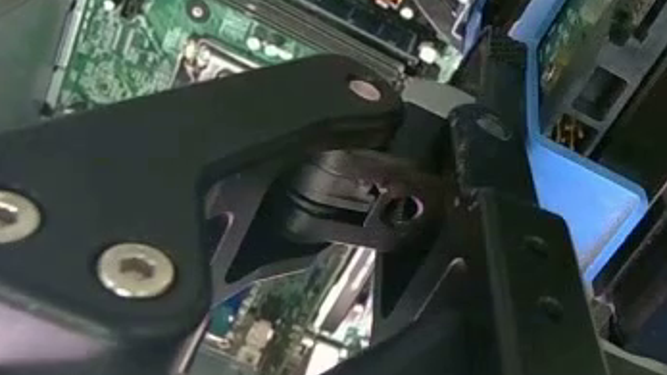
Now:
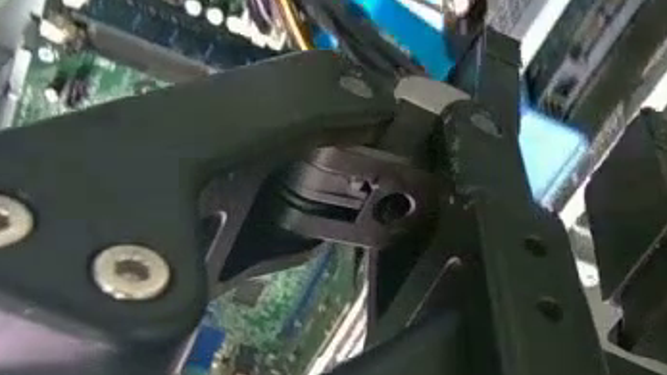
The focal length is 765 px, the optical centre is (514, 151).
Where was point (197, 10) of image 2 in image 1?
out of view
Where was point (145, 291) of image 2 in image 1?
on the gripper
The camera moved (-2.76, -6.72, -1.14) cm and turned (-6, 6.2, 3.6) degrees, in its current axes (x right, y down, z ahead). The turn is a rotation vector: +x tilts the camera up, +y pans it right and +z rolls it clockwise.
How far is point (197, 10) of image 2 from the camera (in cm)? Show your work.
Same point in image 1: out of view, so can't triangulate
Depth by eye ≈ 32.3 cm
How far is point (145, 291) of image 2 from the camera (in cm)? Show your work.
Same point in image 1: it moves with the camera, so can't triangulate
Depth by eye ≈ 6.8 cm
